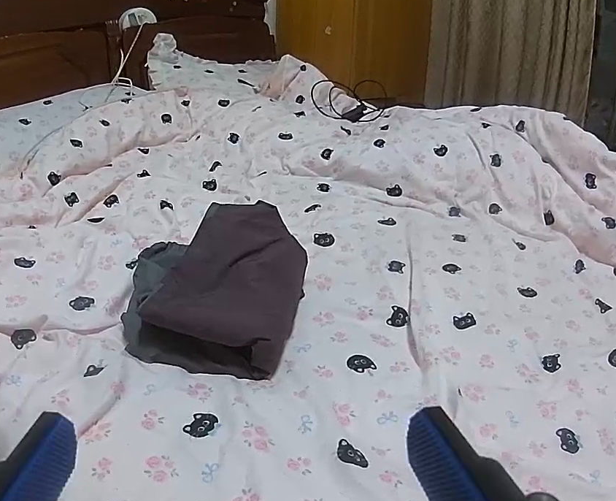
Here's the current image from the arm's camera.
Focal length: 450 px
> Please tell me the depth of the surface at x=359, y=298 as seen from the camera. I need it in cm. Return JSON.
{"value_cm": 57.6}
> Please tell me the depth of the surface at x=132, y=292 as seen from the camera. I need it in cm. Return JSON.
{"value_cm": 53.5}
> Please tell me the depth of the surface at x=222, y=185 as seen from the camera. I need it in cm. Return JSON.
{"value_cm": 86.0}
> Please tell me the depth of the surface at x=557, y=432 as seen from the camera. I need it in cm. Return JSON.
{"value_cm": 39.0}
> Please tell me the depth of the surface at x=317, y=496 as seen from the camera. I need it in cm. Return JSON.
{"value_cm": 31.8}
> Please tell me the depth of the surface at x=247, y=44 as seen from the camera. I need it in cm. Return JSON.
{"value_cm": 166.6}
